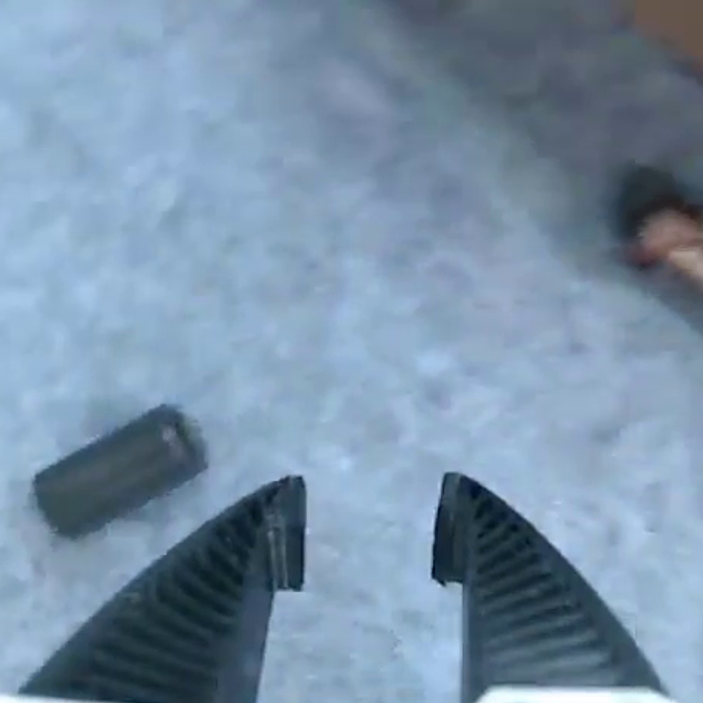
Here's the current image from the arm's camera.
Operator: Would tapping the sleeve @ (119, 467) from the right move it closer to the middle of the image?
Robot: no
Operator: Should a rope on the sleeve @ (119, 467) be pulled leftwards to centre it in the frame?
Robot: no
